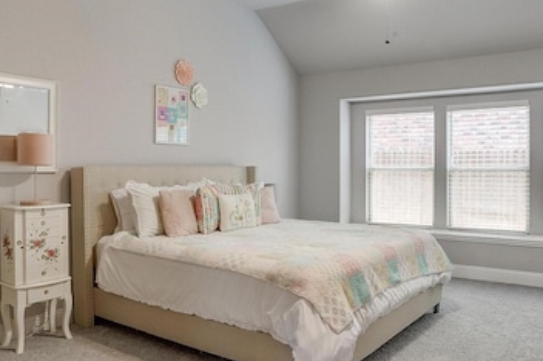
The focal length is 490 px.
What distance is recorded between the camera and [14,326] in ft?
11.3

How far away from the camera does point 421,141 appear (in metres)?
5.95

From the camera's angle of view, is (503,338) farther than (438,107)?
No

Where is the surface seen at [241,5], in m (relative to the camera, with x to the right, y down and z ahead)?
(-0.33, -1.95, 5.38)

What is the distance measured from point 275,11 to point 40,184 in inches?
127

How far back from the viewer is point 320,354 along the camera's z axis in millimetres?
2392

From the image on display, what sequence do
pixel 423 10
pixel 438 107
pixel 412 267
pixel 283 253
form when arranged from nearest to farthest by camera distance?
pixel 283 253 < pixel 412 267 < pixel 423 10 < pixel 438 107

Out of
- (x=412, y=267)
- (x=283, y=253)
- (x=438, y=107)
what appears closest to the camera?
(x=283, y=253)

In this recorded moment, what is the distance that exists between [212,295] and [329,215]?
140 inches

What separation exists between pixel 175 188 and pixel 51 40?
1444 mm

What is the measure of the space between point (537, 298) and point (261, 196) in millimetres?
2713

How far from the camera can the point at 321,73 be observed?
20.5 feet

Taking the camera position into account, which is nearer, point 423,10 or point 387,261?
point 387,261

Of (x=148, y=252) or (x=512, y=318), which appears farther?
(x=512, y=318)

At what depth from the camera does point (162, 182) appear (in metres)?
4.34

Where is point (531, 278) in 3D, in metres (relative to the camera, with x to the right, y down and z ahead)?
(2.65, 1.00, 5.00)

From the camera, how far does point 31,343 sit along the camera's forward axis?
3.37m

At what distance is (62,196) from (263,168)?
2536 mm

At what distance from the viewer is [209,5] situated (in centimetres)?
495

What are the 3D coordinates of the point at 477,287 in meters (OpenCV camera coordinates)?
(2.08, 1.08, 4.96)

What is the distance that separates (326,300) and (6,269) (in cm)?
218

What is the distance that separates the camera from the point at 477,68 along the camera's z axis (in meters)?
5.20

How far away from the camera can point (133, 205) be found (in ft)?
12.3
